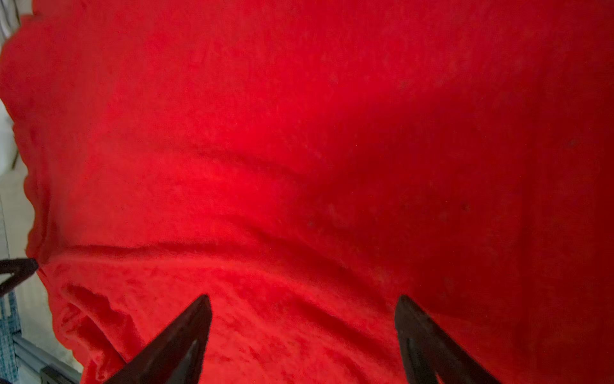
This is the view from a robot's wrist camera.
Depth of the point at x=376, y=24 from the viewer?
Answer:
roughly 109 mm
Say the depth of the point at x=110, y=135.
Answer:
roughly 219 mm
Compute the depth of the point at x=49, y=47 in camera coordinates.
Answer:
roughly 261 mm
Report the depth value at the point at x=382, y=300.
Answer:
roughly 118 mm
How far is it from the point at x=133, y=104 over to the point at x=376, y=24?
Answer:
roughly 214 mm
